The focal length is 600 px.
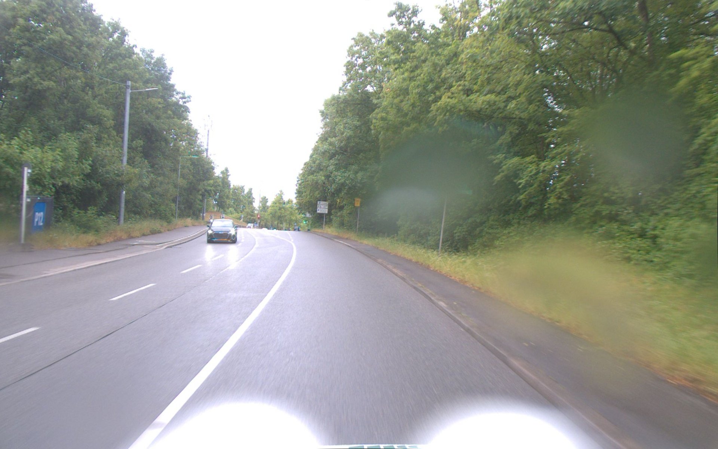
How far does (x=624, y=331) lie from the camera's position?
7293mm

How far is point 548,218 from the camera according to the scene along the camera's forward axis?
22687 millimetres

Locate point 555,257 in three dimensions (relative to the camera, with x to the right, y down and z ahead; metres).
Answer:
(5.60, 1.03, 17.77)

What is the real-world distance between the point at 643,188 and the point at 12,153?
77.6ft

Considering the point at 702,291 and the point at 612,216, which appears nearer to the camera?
the point at 702,291

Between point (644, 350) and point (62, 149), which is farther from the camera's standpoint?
point (62, 149)

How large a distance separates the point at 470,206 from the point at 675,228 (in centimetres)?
1240

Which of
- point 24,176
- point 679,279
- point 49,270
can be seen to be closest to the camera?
point 679,279

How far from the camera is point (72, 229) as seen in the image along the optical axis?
92.0ft

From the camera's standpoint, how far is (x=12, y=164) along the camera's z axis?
24765 millimetres

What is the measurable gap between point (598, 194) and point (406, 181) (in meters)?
10.8

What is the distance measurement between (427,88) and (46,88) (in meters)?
17.6

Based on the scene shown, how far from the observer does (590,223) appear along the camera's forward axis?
17661 millimetres

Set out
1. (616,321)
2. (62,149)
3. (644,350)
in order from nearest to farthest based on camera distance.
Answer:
(644,350) < (616,321) < (62,149)

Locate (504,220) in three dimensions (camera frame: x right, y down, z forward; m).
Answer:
(5.48, -0.02, 23.71)

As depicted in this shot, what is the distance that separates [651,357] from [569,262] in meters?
11.0

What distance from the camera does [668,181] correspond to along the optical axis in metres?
15.5

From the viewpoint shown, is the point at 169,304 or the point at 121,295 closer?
the point at 169,304

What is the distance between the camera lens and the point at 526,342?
7.39 m

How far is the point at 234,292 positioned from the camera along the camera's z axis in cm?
1286

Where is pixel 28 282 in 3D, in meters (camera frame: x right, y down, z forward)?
(-8.14, 1.42, 14.60)

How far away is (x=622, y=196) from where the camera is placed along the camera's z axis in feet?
56.9

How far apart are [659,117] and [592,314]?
31.2ft
